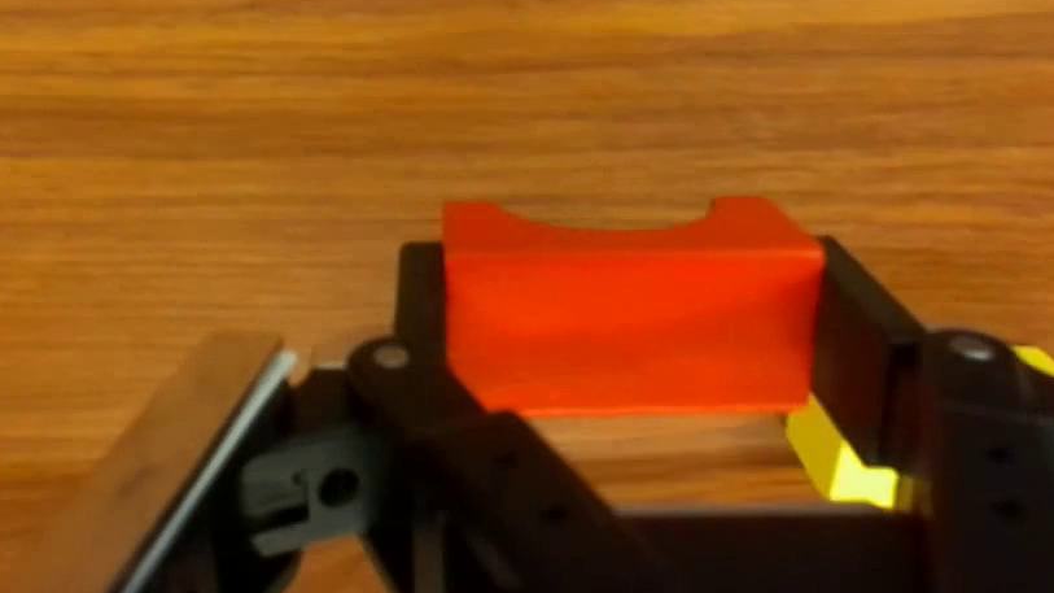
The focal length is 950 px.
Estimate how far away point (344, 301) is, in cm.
23.9
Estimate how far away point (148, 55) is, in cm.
21.5
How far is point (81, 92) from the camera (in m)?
0.217
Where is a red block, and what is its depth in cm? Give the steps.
Position in the image: (630, 323)
Opposite edges: (632, 230), (636, 415)
Apparent size = √((636 - 632)² + (415 - 230)²) = 185 px
Actual size ≈ 3.0 cm
Distance from the camera = focal length × actual size / apparent size = 950 × 3.0 / 185 = 15.4 cm
